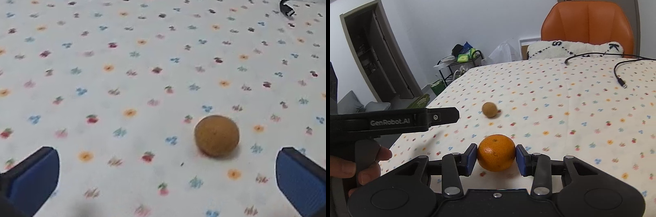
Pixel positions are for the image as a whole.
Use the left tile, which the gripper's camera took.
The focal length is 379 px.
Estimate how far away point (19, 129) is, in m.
0.221
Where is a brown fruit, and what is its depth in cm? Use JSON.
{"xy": [217, 135], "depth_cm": 22.1}
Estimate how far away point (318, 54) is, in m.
0.353
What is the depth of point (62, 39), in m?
0.307
